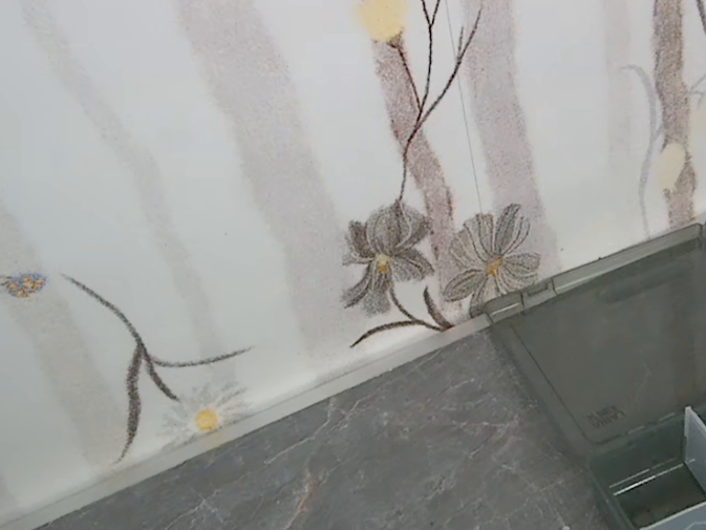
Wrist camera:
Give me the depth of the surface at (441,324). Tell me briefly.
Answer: The surface at (441,324) sits 0.672 m from the camera.
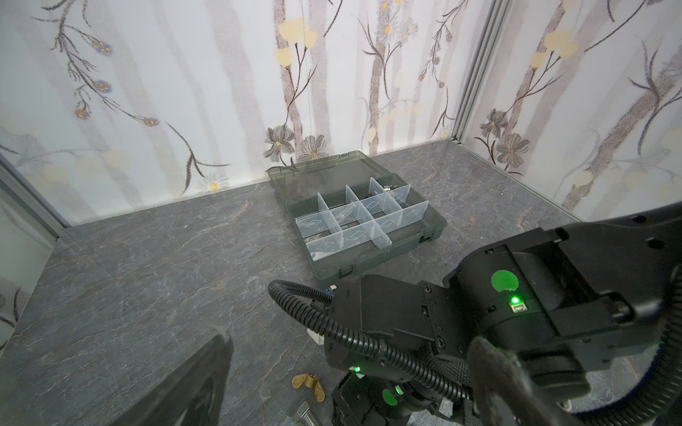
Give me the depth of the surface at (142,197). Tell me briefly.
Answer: The surface at (142,197) sits 0.575 m from the camera.
